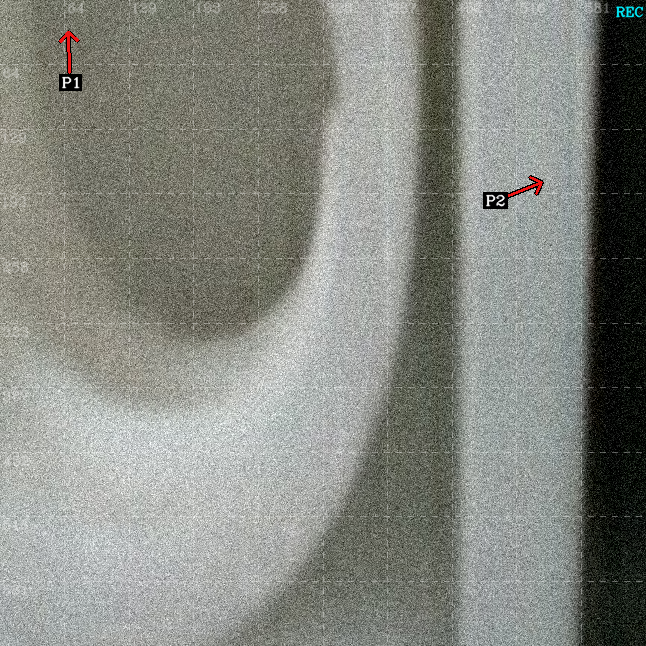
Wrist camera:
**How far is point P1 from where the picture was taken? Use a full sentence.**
The camera is separated from point P1 by 84mm.

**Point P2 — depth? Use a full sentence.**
From where the picture was taken, point P2 is about 69mm away.

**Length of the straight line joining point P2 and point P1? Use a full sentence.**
The direct distance between point P2 and point P1 works out to 41mm.

